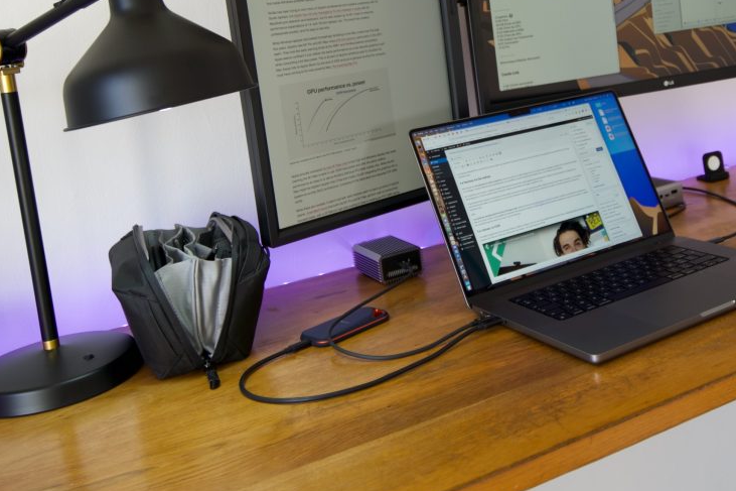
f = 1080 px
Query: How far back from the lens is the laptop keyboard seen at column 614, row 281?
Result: ~111.3 cm
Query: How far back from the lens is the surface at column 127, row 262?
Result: ~100.7 cm
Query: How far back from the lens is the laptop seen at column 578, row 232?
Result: ~117.9 cm
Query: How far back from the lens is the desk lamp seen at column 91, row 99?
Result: ~92.9 cm
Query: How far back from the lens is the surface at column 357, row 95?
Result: ~118.8 cm
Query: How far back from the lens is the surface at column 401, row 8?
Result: ~123.0 cm
